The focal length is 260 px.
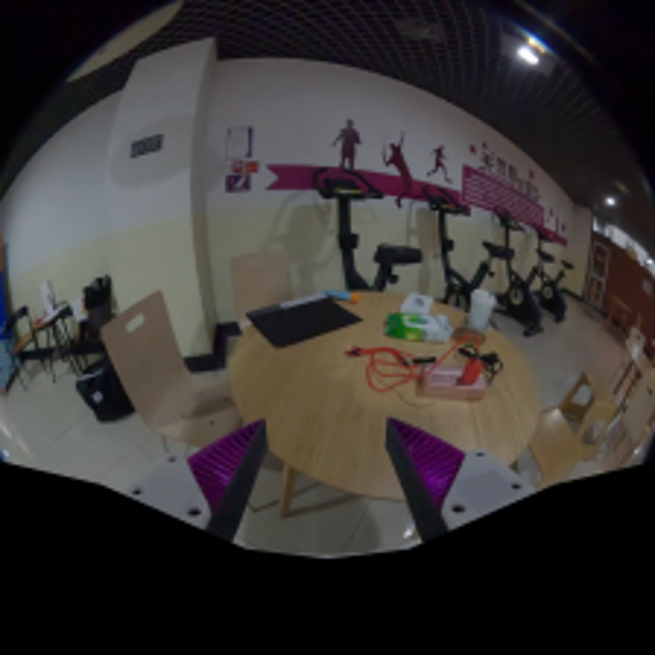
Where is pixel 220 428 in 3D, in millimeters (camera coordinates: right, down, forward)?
(-400, 381, 845)

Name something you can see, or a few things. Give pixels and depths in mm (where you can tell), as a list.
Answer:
- dark stand [103,346]
- round wooden table [308,396]: 520 mm

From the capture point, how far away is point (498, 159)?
2297mm

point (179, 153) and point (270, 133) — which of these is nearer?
point (179, 153)

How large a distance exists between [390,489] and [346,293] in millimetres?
788

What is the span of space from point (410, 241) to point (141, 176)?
2.499 meters

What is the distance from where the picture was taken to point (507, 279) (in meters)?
3.273

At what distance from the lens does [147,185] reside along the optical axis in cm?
108.6

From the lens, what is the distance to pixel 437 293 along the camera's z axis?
2.913m

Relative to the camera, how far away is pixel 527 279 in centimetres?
243.6

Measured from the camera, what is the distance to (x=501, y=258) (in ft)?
5.580

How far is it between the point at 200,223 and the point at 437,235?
93.42 inches

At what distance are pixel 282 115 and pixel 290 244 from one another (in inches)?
47.03

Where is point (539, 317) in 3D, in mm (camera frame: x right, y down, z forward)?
(2653, -116, 2361)

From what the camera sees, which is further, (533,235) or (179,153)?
(533,235)

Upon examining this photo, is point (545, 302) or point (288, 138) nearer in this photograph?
point (288, 138)

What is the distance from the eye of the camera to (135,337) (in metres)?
0.747

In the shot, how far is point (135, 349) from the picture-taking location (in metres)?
0.746
